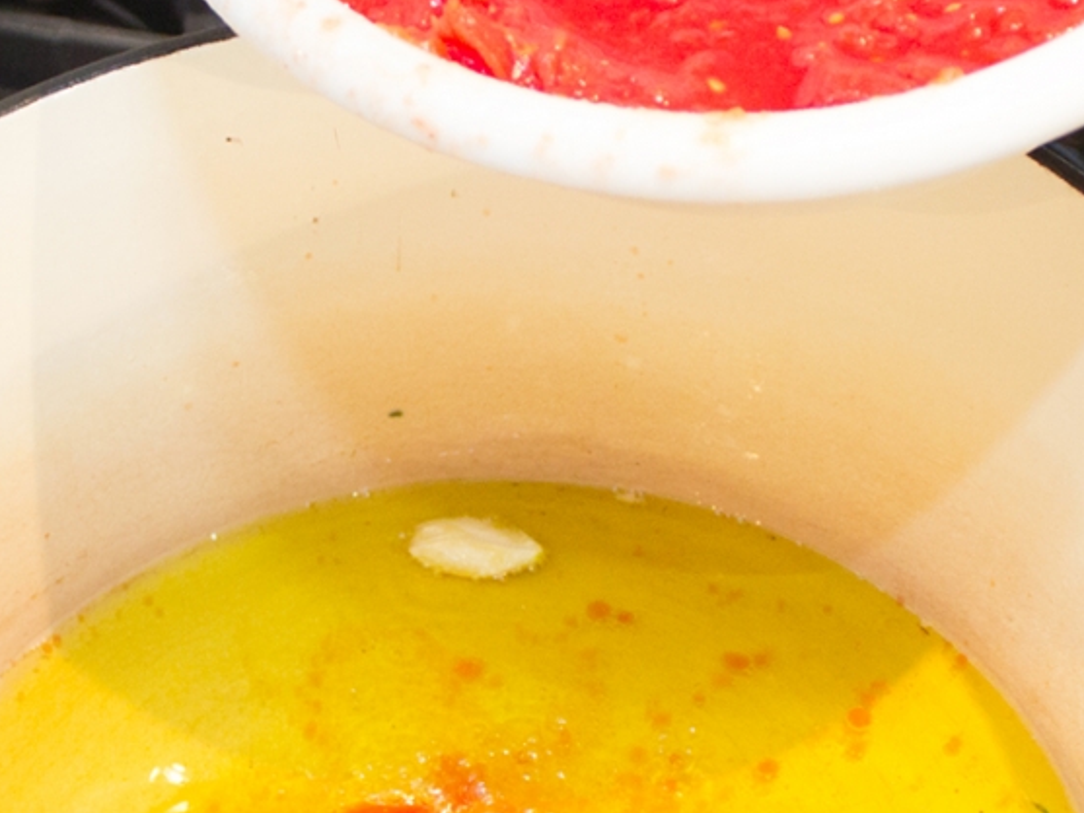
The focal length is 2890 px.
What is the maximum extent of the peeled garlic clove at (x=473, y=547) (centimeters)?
2.8cm.
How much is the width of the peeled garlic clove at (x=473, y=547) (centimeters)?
1.2cm.
